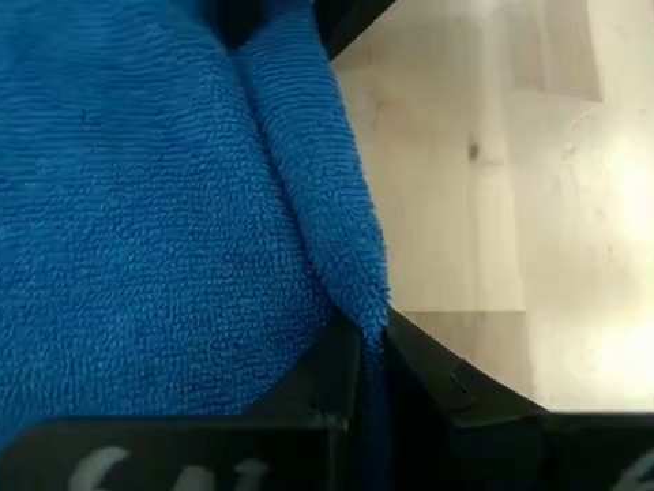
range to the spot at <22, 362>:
9.2 centimetres
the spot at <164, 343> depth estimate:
10.0 centimetres
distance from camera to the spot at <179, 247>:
10.6 centimetres
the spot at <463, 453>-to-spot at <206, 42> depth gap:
6.6 centimetres
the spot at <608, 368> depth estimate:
13.3 centimetres
